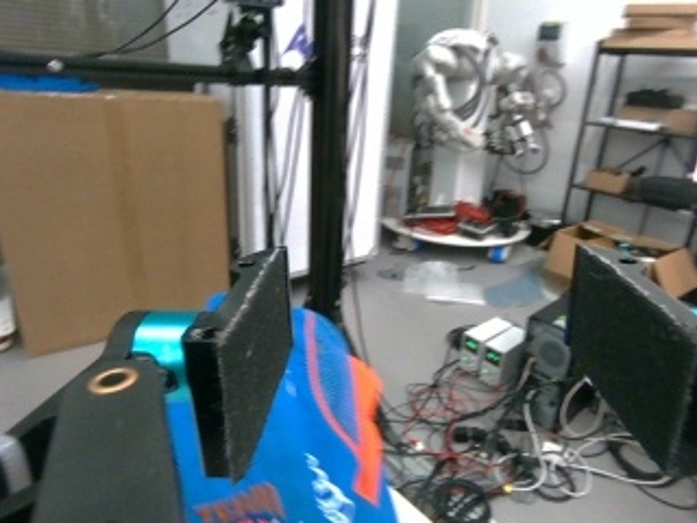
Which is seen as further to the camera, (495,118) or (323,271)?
(495,118)

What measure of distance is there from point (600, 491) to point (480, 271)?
5.131ft

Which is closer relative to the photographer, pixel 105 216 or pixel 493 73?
pixel 105 216

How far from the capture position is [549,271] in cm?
250.2

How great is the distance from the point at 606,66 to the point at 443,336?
82.85 inches

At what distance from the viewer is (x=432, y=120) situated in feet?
9.02

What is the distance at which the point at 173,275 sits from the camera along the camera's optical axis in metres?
1.97

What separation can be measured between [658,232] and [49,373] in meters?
3.13

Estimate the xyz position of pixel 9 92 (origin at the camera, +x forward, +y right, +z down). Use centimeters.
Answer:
(151.1, -103.0, -51.6)

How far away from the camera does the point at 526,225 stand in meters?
3.08

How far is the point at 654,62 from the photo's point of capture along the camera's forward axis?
2644mm

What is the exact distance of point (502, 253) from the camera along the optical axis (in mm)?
2862

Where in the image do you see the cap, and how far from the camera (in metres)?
(301, 436), 0.209 metres

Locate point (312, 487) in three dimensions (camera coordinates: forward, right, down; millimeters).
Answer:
(202, -15, 96)

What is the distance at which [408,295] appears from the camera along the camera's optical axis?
2.40 metres

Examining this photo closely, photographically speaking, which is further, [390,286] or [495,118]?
[495,118]

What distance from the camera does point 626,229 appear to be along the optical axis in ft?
8.63

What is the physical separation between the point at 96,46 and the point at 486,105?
2091 mm
